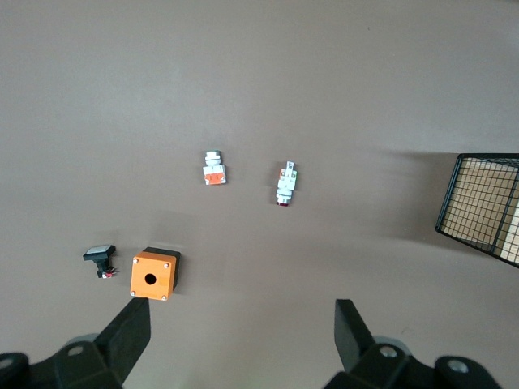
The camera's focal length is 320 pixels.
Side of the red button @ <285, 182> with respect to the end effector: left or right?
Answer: right
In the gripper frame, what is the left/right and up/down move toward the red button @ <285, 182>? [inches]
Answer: right 2.1 in / up 2.1 in
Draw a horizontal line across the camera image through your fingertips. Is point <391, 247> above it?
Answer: yes
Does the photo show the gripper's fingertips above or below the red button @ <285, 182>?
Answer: below
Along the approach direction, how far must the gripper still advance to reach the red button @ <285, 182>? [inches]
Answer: 16.6 in
